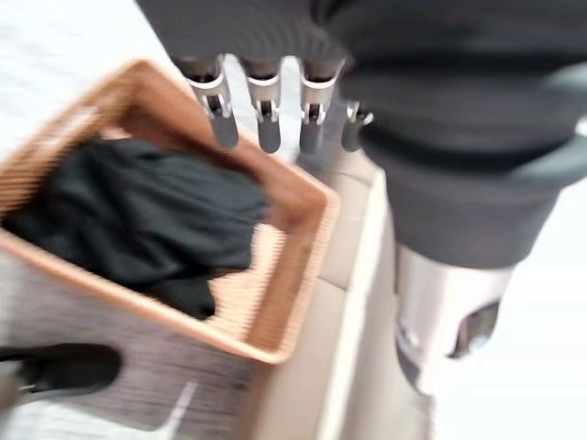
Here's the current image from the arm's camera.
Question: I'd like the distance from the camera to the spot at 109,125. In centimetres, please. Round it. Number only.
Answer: 43

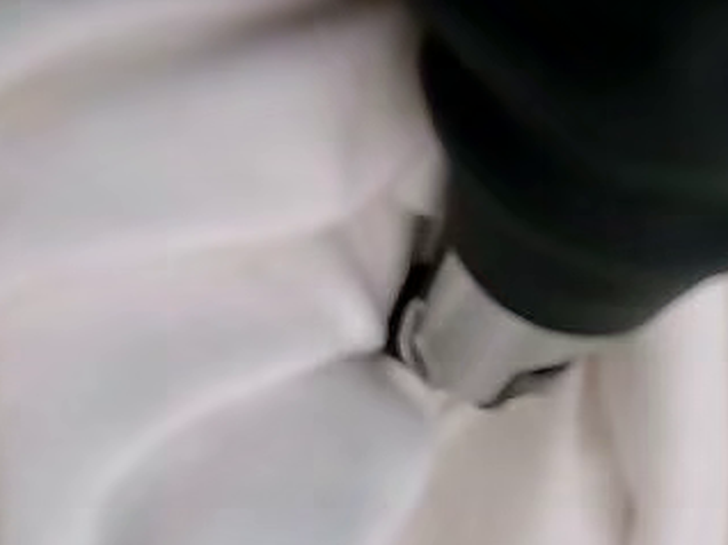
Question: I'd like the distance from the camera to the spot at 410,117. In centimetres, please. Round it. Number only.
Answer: 9

